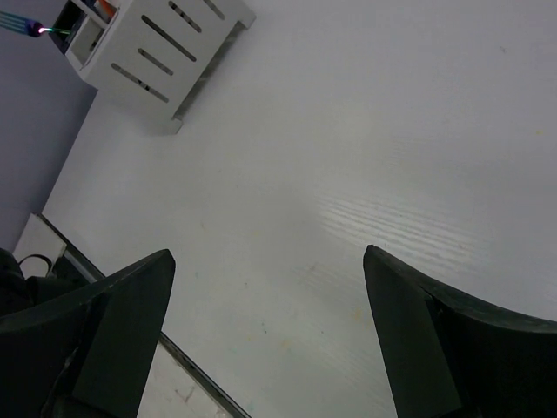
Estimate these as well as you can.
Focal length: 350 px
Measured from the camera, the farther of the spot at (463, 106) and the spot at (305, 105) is the spot at (305, 105).
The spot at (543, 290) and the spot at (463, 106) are 14.1 cm apart.
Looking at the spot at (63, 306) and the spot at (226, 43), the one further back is the spot at (226, 43).
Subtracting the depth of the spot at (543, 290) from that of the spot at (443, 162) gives 5.4 cm.
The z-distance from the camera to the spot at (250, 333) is 30.9 cm.
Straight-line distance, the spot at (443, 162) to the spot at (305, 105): 15.2 cm.
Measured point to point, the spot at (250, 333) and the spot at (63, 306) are 24.0 cm apart.
